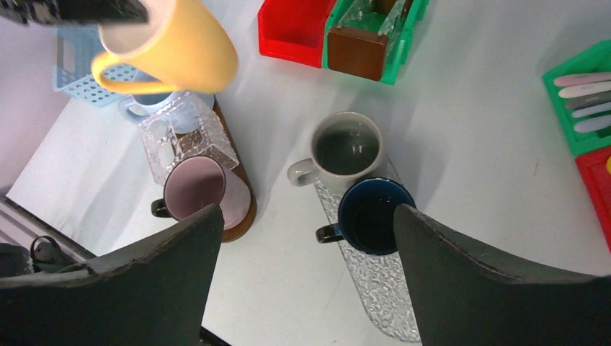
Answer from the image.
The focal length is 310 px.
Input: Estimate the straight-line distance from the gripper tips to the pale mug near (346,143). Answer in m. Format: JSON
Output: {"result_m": 0.327}
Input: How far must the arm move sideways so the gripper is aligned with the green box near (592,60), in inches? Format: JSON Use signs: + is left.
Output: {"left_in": -13.8}
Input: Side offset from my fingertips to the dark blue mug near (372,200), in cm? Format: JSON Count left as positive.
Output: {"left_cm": -8.7}
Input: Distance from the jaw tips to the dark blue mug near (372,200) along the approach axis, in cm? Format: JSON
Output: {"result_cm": 15.8}
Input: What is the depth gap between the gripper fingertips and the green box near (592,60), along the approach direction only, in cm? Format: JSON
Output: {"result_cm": 26.7}
